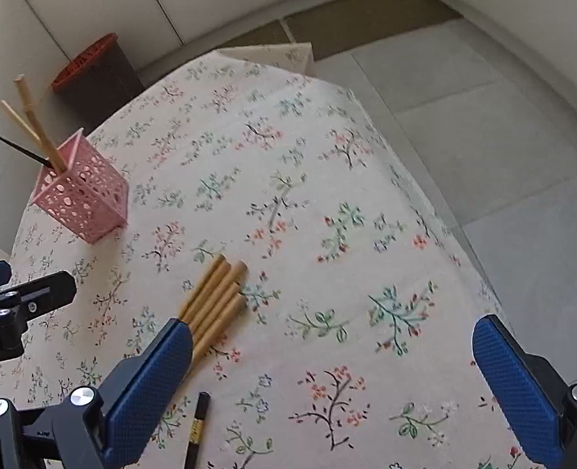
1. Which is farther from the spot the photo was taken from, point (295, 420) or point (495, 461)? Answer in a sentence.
Comparing point (495, 461) and point (295, 420), the more distant object is point (295, 420).
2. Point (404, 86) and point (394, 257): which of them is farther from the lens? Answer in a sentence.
Ranking point (404, 86) and point (394, 257) by depth, the farther comes out as point (404, 86).
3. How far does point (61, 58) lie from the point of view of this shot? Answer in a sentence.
The distance between the lens and point (61, 58) is 93.3 centimetres.
